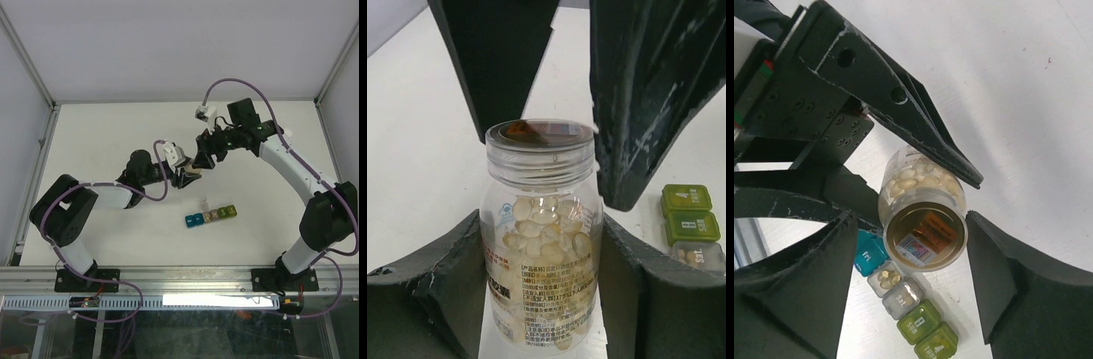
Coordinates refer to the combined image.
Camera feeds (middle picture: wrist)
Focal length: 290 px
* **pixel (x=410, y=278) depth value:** 2.5 in
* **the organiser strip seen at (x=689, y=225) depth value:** 10.1 in
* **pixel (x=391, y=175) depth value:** 13.6 in
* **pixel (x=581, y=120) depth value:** 14.8 in
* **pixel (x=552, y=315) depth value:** 4.5 in
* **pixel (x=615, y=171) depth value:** 2.9 in
